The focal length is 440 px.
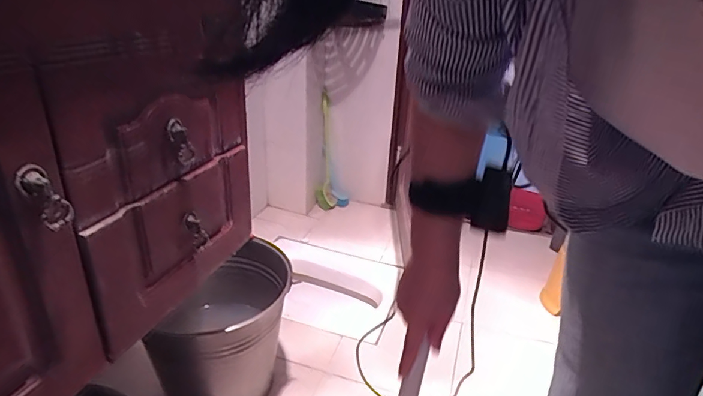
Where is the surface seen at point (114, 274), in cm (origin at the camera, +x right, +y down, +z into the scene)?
(-26.0, 8.4, 48.7)

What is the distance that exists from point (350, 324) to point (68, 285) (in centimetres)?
105.9

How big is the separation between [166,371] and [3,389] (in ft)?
1.91

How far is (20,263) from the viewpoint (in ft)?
1.24

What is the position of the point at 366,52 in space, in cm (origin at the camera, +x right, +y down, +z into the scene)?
(5.5, -54.0, 164.6)

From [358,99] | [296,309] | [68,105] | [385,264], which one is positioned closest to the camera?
[68,105]

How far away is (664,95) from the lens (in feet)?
0.69

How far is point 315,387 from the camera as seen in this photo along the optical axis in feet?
3.49

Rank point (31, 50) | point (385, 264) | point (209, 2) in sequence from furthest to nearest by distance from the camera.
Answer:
1. point (385, 264)
2. point (209, 2)
3. point (31, 50)

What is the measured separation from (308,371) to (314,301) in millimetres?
367

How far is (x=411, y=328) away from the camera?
49.3 centimetres

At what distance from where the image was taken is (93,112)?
0.41 metres

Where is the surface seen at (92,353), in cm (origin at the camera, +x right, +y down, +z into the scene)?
(-28.0, 16.8, 47.9)

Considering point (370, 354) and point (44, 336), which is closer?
point (44, 336)

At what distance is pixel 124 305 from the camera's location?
51.1 cm

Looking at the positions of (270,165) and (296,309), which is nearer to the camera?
(296,309)

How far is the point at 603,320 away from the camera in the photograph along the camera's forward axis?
45.3 cm

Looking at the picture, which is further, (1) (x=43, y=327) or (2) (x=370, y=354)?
(2) (x=370, y=354)

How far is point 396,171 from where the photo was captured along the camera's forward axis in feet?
6.09

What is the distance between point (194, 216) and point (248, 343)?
391 mm

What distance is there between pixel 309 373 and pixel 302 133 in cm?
91.1

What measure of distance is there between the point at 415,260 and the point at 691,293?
265 millimetres

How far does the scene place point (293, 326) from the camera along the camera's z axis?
126.0 centimetres
